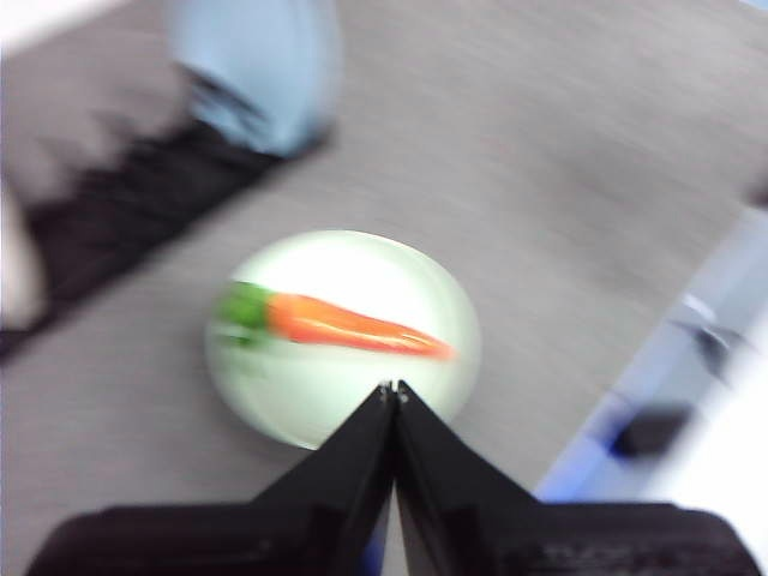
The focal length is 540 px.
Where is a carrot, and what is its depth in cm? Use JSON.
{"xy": [292, 317], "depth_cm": 45.1}
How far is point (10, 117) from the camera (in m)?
0.62
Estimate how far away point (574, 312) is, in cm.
48.4
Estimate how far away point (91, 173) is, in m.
0.56
